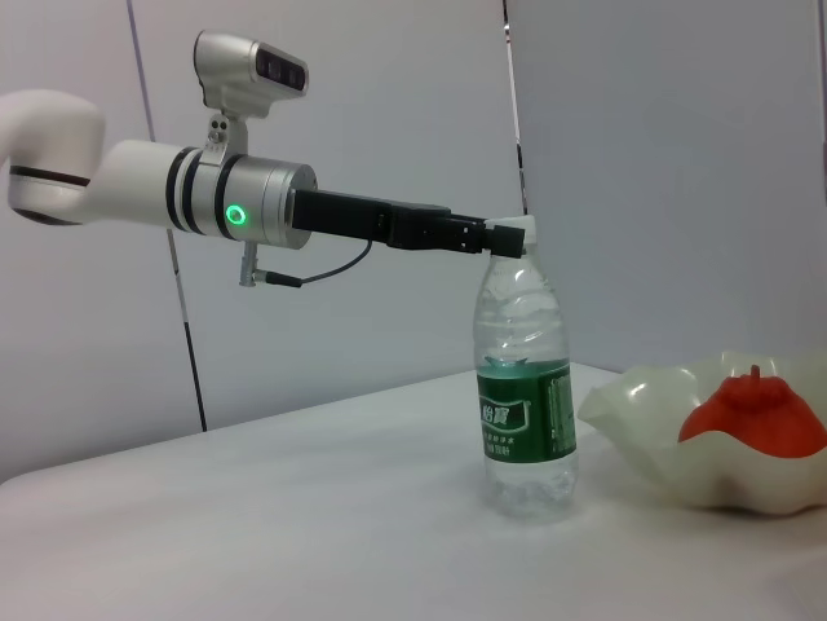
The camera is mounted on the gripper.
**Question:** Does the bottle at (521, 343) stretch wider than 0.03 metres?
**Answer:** Yes.

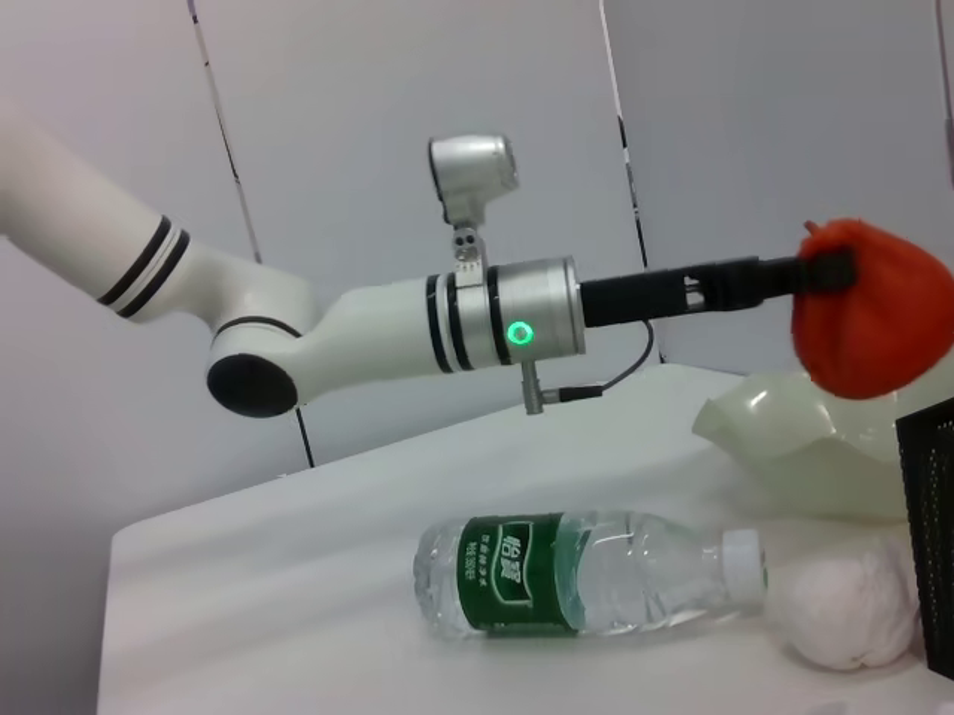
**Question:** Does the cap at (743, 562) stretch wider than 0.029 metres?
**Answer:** No.

